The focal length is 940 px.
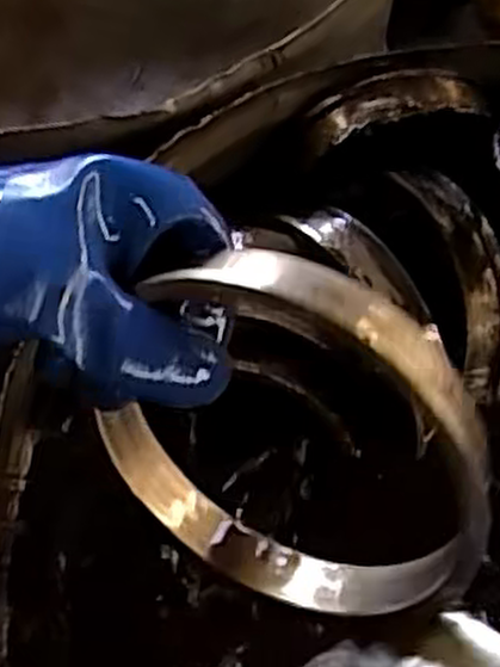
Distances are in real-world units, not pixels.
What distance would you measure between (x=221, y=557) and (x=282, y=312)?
16.6 cm

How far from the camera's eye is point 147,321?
14.64 inches

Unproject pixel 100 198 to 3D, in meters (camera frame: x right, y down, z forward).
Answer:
(-0.060, -0.055, 0.378)

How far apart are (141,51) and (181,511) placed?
1.920 ft

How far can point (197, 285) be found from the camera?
35.3 centimetres

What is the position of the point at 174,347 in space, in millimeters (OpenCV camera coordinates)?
(-30, 5, 376)

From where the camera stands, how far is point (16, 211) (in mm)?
364

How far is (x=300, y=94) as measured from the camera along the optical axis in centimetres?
58.1

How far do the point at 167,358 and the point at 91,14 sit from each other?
65.8 cm

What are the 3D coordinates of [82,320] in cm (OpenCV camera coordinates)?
(-6.3, -0.6, 35.9)

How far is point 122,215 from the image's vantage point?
38.2 cm

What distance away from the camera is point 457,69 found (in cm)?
59.0

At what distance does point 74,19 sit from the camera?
93.0 cm

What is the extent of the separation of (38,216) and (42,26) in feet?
2.088

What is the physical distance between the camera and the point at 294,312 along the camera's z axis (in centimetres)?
33.7

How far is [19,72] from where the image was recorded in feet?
2.977
